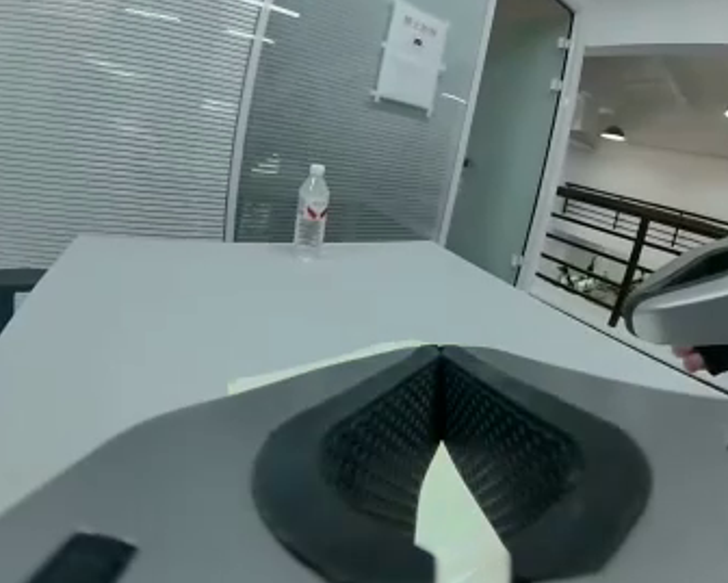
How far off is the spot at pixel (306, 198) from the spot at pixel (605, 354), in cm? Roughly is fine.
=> roughly 69 cm
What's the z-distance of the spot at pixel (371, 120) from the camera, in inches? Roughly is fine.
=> roughly 49 in
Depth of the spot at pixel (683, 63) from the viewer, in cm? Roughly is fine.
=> roughly 164 cm
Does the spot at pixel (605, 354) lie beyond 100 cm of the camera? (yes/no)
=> no
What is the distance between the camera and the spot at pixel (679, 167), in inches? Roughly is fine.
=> roughly 109 in
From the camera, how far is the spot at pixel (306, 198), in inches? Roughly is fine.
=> roughly 28 in
